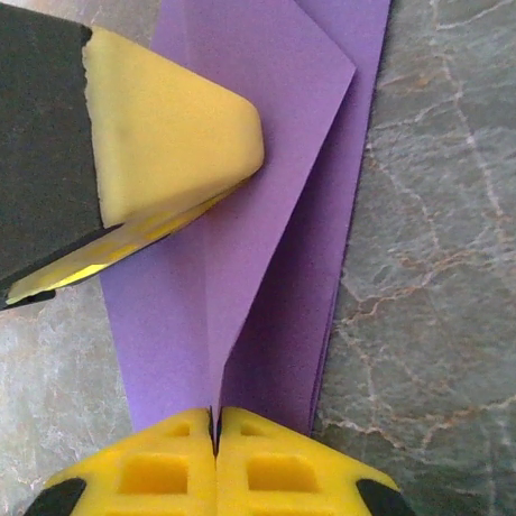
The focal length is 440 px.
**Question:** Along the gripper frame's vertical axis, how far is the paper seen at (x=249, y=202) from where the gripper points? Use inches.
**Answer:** Up 1.6 inches.

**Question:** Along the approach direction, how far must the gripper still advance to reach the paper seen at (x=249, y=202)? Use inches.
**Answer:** 1.1 inches.

